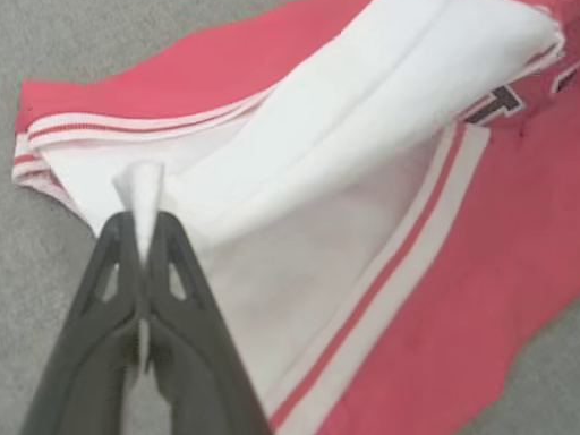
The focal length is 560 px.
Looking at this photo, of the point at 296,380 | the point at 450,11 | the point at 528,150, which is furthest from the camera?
the point at 528,150

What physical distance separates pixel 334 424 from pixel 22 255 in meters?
0.120

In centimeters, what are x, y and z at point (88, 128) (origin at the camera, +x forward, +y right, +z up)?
(20.1, -7.6, 3.4)

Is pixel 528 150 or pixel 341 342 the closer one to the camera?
pixel 341 342

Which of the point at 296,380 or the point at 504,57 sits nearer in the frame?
the point at 504,57

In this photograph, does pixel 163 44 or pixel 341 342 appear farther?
pixel 163 44

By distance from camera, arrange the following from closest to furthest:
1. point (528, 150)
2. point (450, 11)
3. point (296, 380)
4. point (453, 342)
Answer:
point (450, 11) < point (296, 380) < point (453, 342) < point (528, 150)

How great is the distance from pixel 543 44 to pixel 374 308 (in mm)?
97

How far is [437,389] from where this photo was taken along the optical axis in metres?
0.207

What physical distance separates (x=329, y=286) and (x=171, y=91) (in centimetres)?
9.6

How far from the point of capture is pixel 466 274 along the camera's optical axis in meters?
0.227

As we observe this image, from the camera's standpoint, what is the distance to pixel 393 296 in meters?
0.213

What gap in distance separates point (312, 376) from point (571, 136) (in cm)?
16.1

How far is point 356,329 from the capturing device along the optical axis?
0.669 ft

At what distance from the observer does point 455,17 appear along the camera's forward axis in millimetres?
156

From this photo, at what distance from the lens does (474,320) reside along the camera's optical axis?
0.724 feet

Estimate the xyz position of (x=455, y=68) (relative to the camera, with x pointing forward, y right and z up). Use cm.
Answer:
(15.1, 4.0, 3.8)

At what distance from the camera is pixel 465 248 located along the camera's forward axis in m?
0.231

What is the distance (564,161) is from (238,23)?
14.9 centimetres

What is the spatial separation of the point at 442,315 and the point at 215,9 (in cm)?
16.0

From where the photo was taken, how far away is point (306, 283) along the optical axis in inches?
8.01

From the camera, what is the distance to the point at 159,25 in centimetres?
24.1

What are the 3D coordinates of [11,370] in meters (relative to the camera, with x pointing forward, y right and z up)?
(0.171, -0.091, -0.052)
